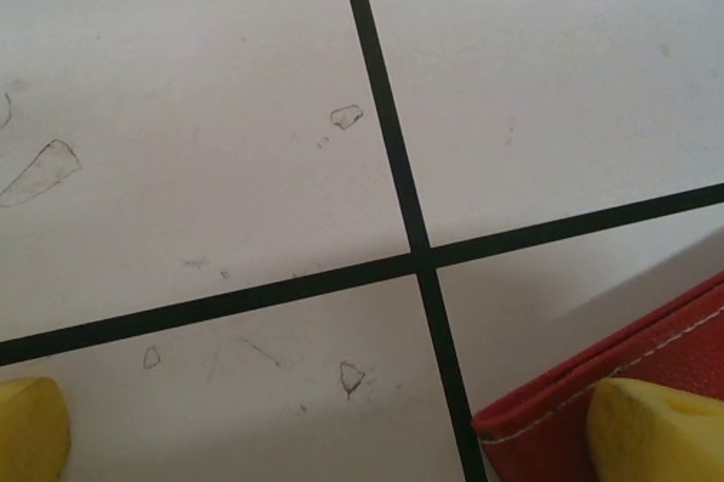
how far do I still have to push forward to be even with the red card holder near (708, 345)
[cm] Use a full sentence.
Projected onto the approach axis, the distance from the fingertips to the red card holder comes to 0.8 cm.
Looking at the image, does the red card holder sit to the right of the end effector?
Yes.
